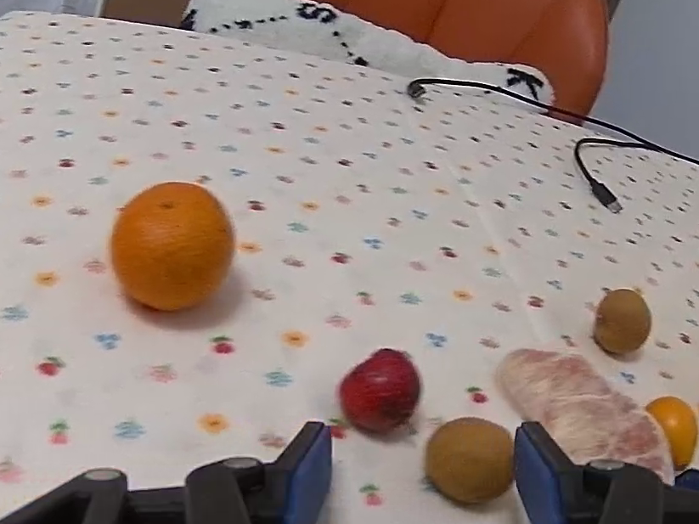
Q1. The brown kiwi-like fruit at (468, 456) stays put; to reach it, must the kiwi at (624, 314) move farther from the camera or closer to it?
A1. Closer.

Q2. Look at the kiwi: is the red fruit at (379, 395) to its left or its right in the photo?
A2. Left.

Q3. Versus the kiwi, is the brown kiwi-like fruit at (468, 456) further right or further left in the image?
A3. Left.

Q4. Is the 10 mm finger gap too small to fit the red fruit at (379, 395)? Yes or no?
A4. Yes.

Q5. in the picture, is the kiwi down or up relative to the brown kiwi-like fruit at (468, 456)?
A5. Up.

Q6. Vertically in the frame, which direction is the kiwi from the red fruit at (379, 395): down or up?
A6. Up.

